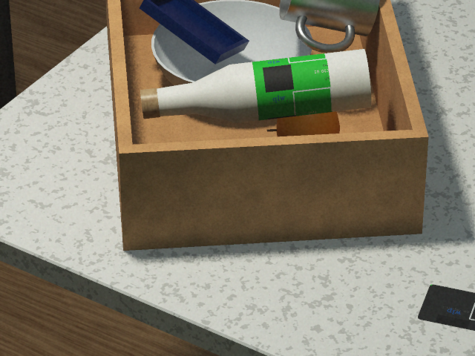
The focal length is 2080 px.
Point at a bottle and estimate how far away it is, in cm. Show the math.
Location: (269, 89)
Endpoints: (142, 104), (369, 77)
Size in the image = sqrt((369 - 142)**2 + (104 - 77)**2) = 229 px
True size ~ 23.0 cm
Distance = focal length * true size / size in the image = 2080 * 23.0 / 229 = 208.9 cm
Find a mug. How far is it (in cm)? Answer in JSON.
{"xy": [330, 18], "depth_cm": 220.3}
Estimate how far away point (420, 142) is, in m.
2.022
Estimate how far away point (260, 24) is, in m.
2.333
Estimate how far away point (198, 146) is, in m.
2.007
